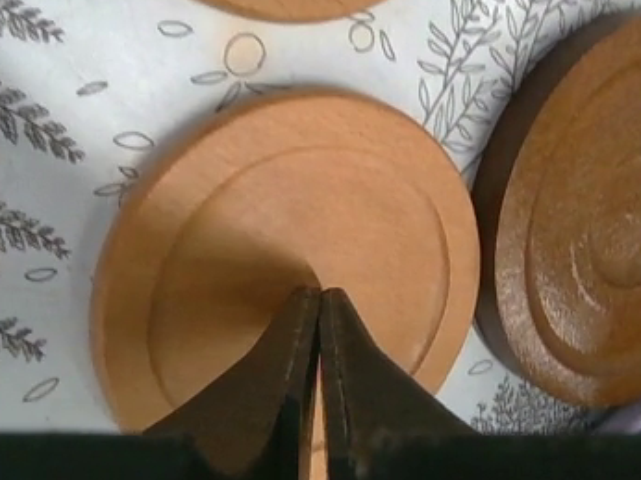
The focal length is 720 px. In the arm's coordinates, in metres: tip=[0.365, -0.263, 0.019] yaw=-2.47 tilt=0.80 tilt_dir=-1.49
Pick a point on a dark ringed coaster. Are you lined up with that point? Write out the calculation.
Dark ringed coaster: pixel (634, 227)
Going straight down, the gripper lands at: (296, 286)
Error right in the picture ≈ 0.099 m
Error up in the picture ≈ 0.002 m
Picture right, in the arm's axes = (cos(yaw), sin(yaw)) = (cos(-2.47), sin(-2.47)) = (-0.783, -0.622)
Picture up, in the arm's axes = (-sin(yaw), cos(yaw)) = (0.622, -0.783)
Move = error right × picture right + error up × picture up = 0.099 × (-0.783, -0.622) + 0.002 × (0.622, -0.783) = (-0.076, -0.063) m
Target = tip + move = (0.365, -0.263) + (-0.076, -0.063) = (0.289, -0.326) m
Distance to move = √((-0.076)² + (-0.063)²) = 0.099 m
Lined up (within 0.02 m)? 0.099 ≥ 0.02, so no
